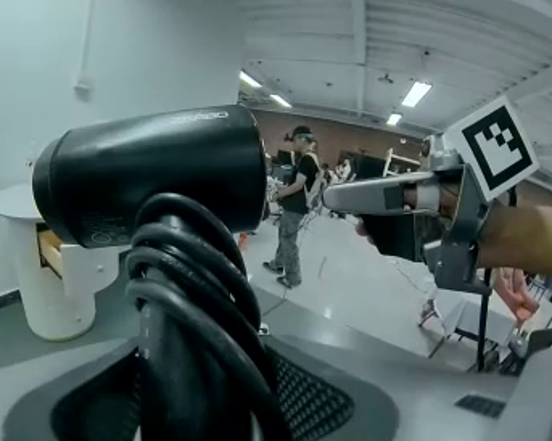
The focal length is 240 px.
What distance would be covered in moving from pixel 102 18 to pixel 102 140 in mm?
1683

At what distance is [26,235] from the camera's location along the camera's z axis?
23.89 inches

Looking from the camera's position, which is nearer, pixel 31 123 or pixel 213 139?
pixel 213 139

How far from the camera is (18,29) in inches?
21.09

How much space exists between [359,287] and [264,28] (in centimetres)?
332.6

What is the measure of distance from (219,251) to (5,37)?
58.30 inches

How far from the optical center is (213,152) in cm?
11.2

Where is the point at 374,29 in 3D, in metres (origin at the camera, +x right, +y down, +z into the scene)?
(1.147, -1.948, 2.234)

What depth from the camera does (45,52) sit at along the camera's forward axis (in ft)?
2.342

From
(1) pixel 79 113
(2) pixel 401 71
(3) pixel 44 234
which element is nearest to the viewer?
(3) pixel 44 234

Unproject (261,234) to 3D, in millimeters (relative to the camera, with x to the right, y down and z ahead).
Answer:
(-217, 213, 3813)

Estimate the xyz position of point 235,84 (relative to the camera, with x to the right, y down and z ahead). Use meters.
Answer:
(-0.393, -1.578, 2.592)

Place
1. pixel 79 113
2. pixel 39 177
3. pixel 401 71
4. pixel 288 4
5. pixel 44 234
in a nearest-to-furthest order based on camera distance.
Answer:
pixel 39 177 < pixel 44 234 < pixel 79 113 < pixel 288 4 < pixel 401 71

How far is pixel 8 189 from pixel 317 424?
1.378 m

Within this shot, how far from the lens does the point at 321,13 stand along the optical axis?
217.8 cm

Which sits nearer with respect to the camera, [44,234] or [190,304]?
[190,304]

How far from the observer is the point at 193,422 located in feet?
0.256

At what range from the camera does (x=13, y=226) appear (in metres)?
0.576

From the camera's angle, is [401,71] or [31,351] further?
[401,71]

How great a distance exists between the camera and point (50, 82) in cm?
80.0

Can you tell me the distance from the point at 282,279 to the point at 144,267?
2.613 meters

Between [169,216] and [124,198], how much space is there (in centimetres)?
2.6

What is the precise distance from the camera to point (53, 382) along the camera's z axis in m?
0.045
